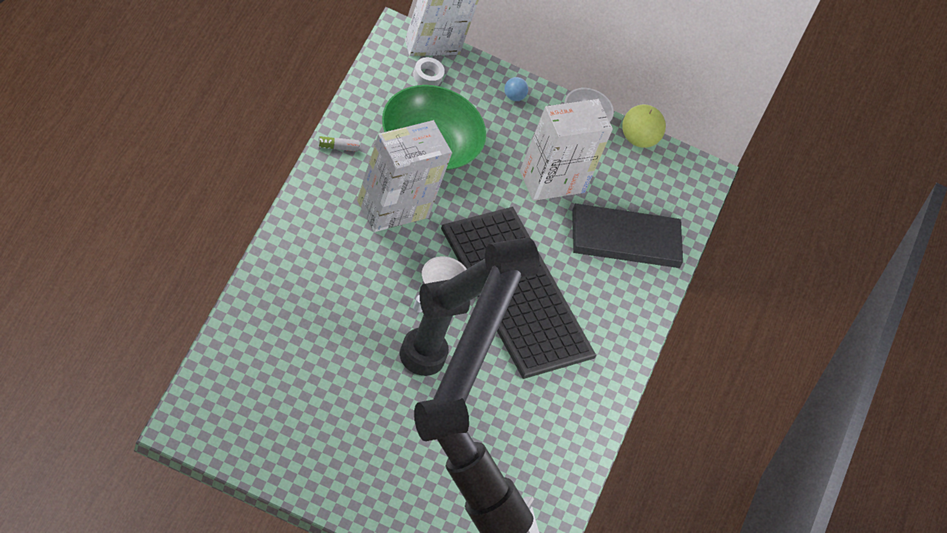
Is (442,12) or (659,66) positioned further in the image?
(659,66)

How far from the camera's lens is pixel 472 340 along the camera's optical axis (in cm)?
381.4

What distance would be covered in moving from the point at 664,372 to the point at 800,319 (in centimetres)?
33.6

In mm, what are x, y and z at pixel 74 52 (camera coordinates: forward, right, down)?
(5460, -788, -423)

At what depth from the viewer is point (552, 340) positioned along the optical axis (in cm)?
432.1

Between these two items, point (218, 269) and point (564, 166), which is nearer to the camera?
point (564, 166)

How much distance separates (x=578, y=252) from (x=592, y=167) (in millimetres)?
141

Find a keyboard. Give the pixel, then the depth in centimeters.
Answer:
(534,303), 435.6 centimeters

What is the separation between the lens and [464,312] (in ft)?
13.589

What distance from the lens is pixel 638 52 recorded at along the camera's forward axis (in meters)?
5.024

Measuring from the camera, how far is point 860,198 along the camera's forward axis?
5.713 m

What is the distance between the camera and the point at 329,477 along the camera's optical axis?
13.452 feet

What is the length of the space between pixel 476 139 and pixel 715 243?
1162mm

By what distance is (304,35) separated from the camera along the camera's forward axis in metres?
5.623

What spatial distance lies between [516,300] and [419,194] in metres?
0.225

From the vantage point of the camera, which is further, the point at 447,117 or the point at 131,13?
the point at 131,13

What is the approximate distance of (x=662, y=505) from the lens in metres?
5.152

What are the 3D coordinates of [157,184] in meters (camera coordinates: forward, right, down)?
(5.317, -0.606, -0.157)
